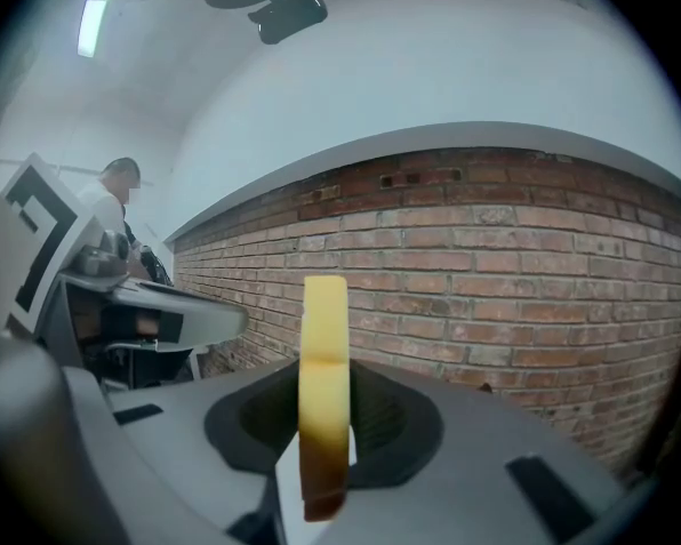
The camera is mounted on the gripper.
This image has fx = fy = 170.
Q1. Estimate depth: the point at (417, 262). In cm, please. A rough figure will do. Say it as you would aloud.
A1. forty-two centimetres

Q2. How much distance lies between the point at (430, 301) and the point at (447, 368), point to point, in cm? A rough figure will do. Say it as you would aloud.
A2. eighteen centimetres

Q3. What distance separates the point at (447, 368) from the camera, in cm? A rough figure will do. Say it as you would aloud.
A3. thirty-seven centimetres

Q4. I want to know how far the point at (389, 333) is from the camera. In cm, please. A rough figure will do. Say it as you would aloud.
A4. forty-four centimetres

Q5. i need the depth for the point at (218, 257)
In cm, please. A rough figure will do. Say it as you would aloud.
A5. eighty-eight centimetres

